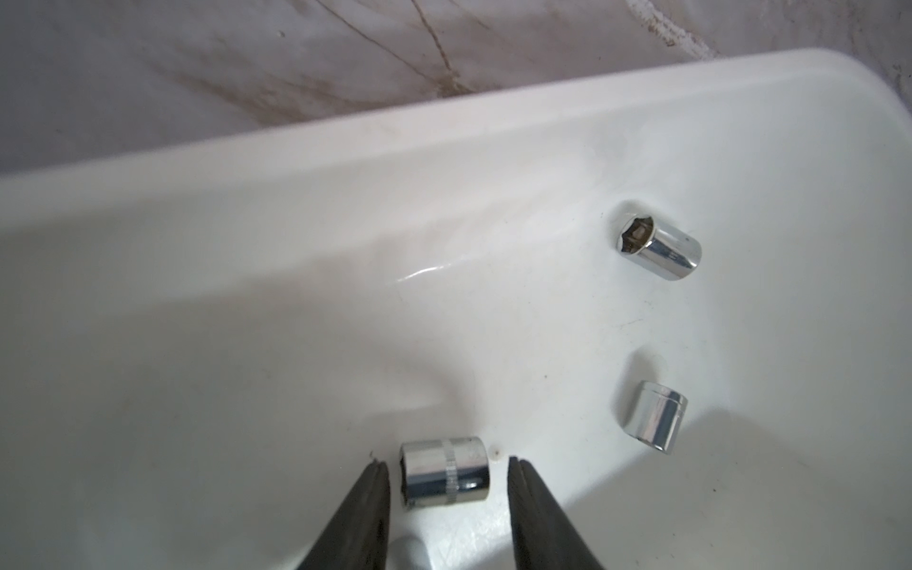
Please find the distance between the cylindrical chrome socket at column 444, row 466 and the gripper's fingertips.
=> About 0.004 m
